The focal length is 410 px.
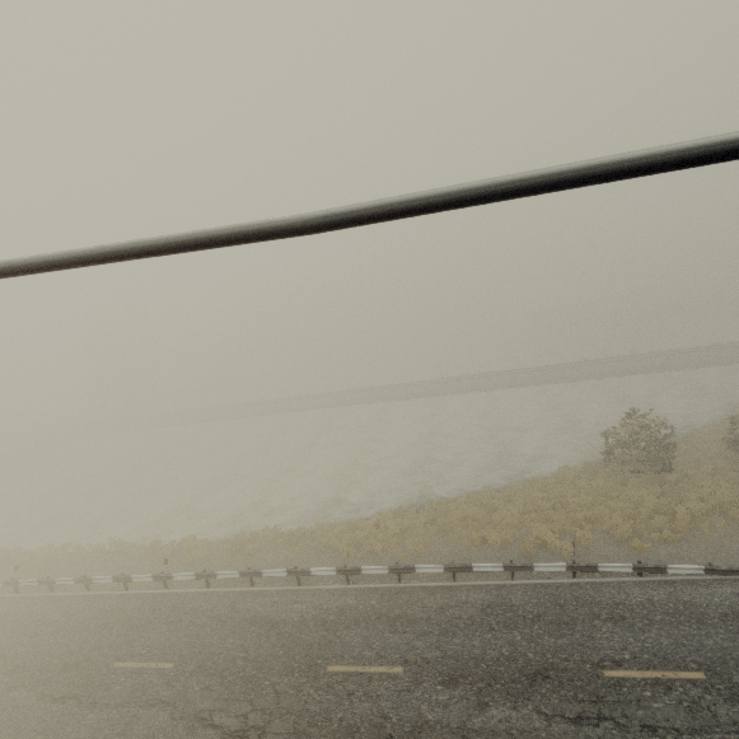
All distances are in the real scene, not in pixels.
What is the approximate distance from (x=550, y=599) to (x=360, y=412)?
31016 millimetres

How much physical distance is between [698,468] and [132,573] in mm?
27434

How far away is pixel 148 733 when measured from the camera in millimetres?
10727

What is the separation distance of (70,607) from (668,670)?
21.1 metres

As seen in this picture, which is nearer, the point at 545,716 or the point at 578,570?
the point at 545,716

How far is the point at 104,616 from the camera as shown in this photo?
1568 cm

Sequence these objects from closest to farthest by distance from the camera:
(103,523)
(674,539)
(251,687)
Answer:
(251,687) < (674,539) < (103,523)

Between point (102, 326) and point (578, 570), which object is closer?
point (578, 570)

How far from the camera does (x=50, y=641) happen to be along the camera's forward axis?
48.1 feet

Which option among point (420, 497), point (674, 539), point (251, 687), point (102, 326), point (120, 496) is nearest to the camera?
point (251, 687)

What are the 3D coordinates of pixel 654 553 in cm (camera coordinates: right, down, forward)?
(1019, 664, 1499)

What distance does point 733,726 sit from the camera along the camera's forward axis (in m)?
9.06

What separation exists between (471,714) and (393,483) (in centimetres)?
1491

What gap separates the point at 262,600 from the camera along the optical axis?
601 inches

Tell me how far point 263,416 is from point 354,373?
2381 cm

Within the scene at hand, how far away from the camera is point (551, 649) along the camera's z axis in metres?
11.5

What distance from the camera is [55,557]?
2123 cm

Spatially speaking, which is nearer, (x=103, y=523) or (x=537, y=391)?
(x=103, y=523)
